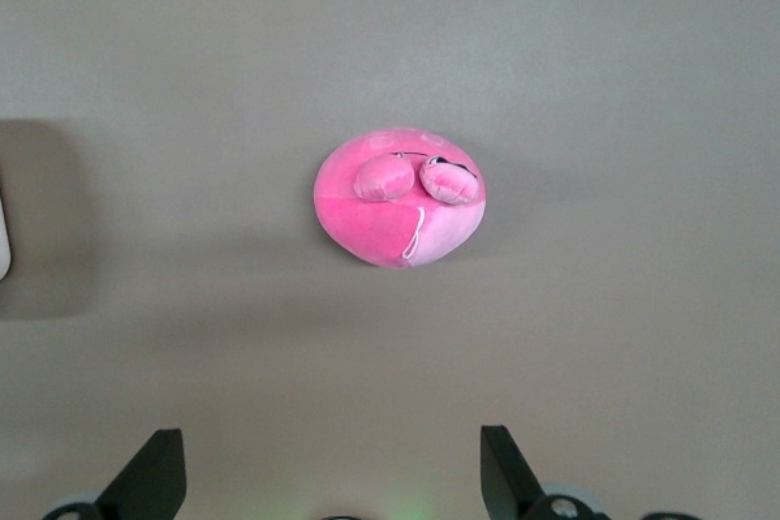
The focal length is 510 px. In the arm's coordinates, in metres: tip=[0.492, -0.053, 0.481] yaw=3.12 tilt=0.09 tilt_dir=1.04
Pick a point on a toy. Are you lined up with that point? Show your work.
Toy: at (399, 193)
Where the gripper would land: (367, 242)
Offset right in the picture ≈ 0.031 m
Offset up in the picture ≈ 0.056 m
Picture right, in the arm's axes = (cos(yaw), sin(yaw)) = (cos(3.12), sin(3.12)) = (-1.000, 0.022)
Picture up, in the arm's axes = (-sin(yaw), cos(yaw)) = (-0.022, -1.000)
Move = offset right × picture right + offset up × picture up = 0.031 × (-1.000, 0.022) + 0.056 × (-0.022, -1.000) = (-0.032, -0.055) m
Goal = tip + move = (0.492, -0.053) + (-0.032, -0.055) = (0.460, -0.108) m
Distance to move = √((-0.032)² + (-0.055)²) = 0.064 m
Lined up (within 0.02 m)? 0.064 ≥ 0.02, so no
